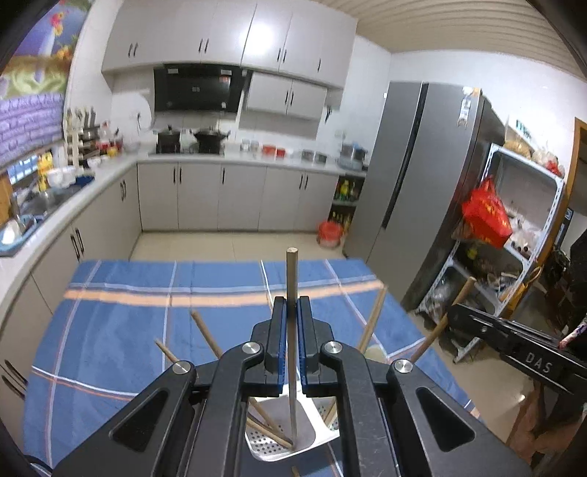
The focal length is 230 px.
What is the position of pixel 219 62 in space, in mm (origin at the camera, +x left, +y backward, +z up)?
(634, -1419, 1595)

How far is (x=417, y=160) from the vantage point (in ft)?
4.337

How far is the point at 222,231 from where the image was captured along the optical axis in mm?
2187

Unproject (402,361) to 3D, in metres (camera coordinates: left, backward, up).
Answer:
(-0.039, -0.065, -0.041)

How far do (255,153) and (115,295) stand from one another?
6.961 feet

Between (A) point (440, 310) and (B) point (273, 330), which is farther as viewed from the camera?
(A) point (440, 310)

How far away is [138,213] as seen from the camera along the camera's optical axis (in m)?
1.733

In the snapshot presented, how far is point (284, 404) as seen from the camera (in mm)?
207

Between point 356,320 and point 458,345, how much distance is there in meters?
1.481

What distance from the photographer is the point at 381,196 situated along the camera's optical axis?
5.591ft

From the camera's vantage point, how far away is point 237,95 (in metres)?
1.803

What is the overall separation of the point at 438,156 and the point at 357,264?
3.598 feet

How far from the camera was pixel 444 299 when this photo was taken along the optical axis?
1439mm

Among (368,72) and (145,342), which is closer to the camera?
(145,342)

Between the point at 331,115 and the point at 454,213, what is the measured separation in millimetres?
1891

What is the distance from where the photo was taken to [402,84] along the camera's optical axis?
1.300 metres

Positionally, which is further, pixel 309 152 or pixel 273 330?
pixel 309 152
